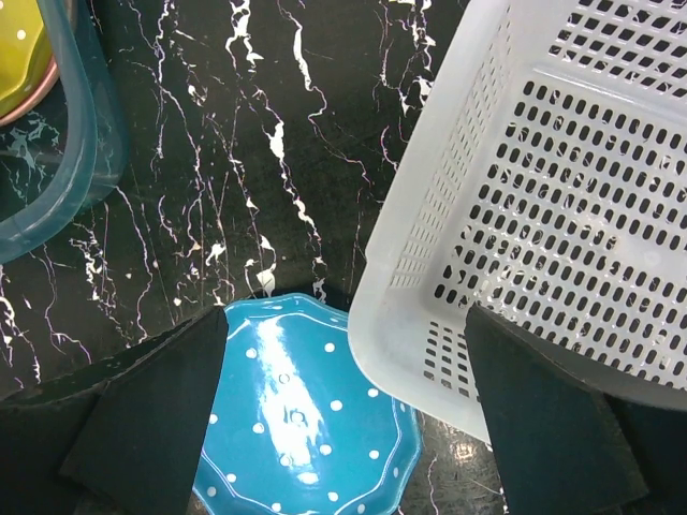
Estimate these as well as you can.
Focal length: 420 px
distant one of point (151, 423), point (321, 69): point (321, 69)
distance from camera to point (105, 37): 35 cm
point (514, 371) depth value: 11 cm
